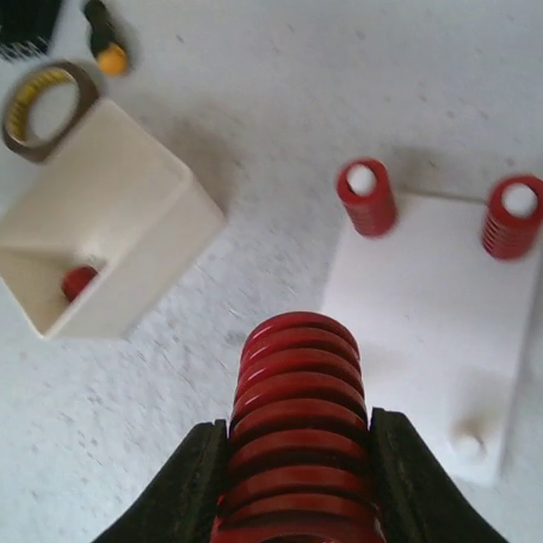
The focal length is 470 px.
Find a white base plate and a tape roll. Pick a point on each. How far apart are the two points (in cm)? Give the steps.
White base plate: at (434, 312), depth: about 28.8 cm
Tape roll: at (20, 141), depth: about 43.7 cm
Gap across the image: about 37.7 cm
Depth gap = 43.7 - 28.8 = 14.9 cm
Total distance = sqrt(gap across the image^2 + depth gap^2) = sqrt(37.7^2 + 14.9^2) = 40.5 cm
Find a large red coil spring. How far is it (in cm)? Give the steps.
Location: (522, 198)
Opposite edges: (488, 205), (539, 228)
Size in pixels = sqrt((539 - 488)^2 + (228 - 205)^2) = 56 px
Physical size: about 2.7 cm
Distance = focal length * physical size / size in pixels = 470 * 2.7 / 56 = 22.7 cm
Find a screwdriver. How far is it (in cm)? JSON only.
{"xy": [108, 51], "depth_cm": 41.0}
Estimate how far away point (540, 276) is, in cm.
27.7
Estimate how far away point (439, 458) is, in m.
0.264
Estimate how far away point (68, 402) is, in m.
0.361
